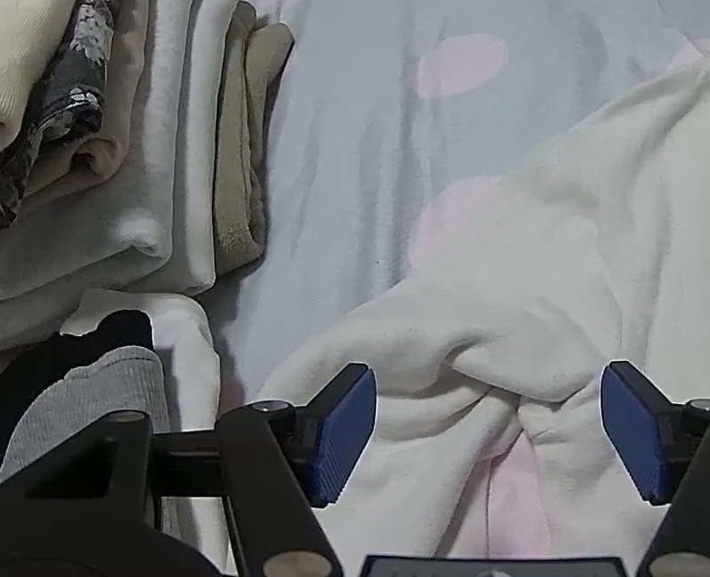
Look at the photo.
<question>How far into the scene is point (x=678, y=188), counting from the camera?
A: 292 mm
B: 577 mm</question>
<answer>A: 292 mm</answer>
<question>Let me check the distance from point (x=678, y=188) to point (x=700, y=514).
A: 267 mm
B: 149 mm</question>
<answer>A: 267 mm</answer>
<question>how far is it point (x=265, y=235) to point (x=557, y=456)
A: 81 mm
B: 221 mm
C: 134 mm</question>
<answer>B: 221 mm</answer>
